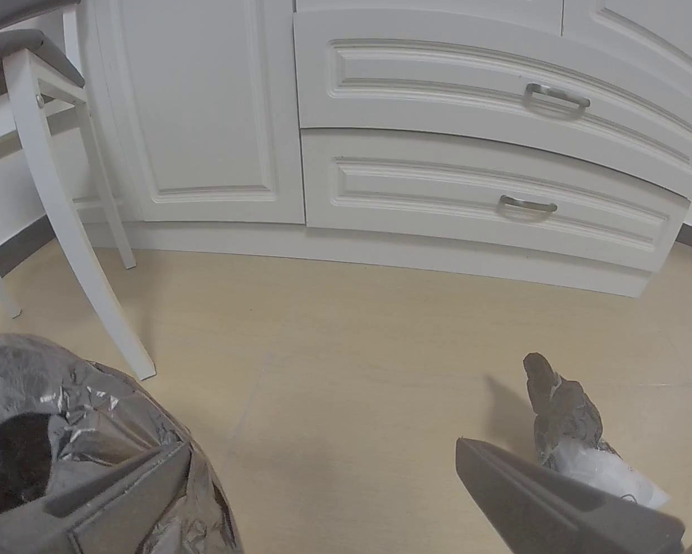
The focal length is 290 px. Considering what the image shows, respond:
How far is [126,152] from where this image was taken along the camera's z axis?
1.619ft

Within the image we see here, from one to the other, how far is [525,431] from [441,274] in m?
0.34

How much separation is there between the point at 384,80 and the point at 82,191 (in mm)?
749

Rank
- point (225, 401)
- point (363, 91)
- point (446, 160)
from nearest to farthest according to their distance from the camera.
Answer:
point (225, 401) → point (363, 91) → point (446, 160)

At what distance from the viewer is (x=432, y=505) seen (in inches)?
9.42

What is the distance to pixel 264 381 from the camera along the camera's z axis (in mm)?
361

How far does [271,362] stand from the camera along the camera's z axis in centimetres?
38.8

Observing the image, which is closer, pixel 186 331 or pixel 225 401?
pixel 225 401

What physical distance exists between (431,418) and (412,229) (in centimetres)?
33.3

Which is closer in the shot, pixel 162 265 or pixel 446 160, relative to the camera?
pixel 446 160

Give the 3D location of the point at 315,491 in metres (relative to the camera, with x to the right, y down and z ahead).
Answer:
(-0.027, 0.218, 0.249)

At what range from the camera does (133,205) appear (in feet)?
1.86

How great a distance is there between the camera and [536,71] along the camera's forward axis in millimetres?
344

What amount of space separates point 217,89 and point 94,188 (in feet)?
1.42

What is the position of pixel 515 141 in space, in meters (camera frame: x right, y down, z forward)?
(0.269, -0.214, 0.409)

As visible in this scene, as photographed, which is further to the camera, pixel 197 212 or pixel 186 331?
pixel 197 212

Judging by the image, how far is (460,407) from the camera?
0.34m

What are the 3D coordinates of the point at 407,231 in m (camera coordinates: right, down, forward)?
(0.115, -0.084, 0.538)

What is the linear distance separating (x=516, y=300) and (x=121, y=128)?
86.6 centimetres

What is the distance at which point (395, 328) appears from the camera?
455mm

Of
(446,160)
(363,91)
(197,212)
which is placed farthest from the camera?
(197,212)

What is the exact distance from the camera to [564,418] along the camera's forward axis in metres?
0.22

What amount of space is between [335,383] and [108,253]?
73.4 centimetres
